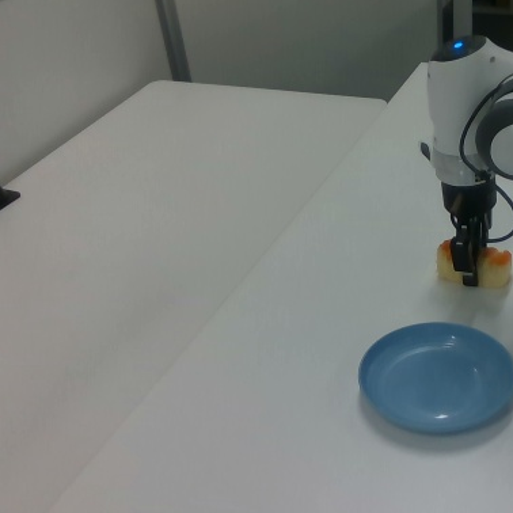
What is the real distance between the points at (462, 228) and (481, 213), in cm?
3.5
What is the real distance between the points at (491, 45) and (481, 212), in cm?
22.6
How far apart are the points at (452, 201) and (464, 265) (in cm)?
9.6
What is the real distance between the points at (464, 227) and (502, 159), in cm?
20.6
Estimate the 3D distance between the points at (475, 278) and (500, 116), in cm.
31.9
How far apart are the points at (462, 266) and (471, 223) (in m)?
0.07
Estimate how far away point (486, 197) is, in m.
1.11
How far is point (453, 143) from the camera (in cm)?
105.5
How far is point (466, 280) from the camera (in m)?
1.20
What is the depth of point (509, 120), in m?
0.93
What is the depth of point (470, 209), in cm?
112.0
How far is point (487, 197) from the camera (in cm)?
111.6
